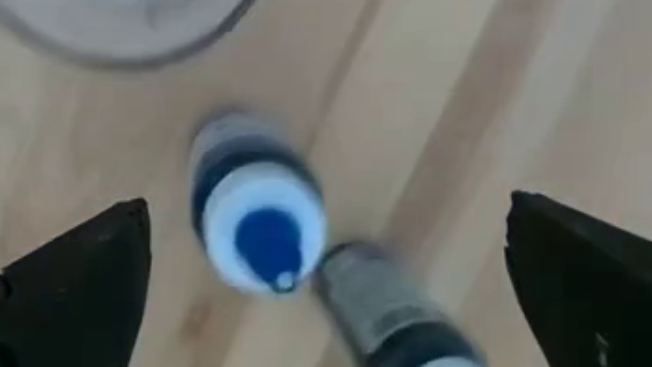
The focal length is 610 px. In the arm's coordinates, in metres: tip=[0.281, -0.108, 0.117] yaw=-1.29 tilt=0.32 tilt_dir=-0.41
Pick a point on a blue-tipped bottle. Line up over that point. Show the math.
Blue-tipped bottle: pixel (255, 191)
Where the gripper would land: (276, 169)
Offset right in the image ≈ -0.006 m
Offset up in the image ≈ -0.005 m
Image right, in the arm's axes = (cos(yaw), sin(yaw)) = (cos(-1.29), sin(-1.29)) = (0.277, -0.961)
Image up, in the arm's axes = (-sin(yaw), cos(yaw)) = (0.961, 0.277)
Move = offset right · image right + offset up · image up = -0.006 · (0.277, -0.961) + (-0.005) · (0.961, 0.277) = (-0.006, 0.004) m
New position = tip + move = (0.281, -0.108) + (-0.006, 0.004) = (0.275, -0.104) m
Length of the move = √((-0.006)² + 0.004²) = 0.007 m
Lined up before the move (within 0.02 m)? 0.007 < 0.02, so yes
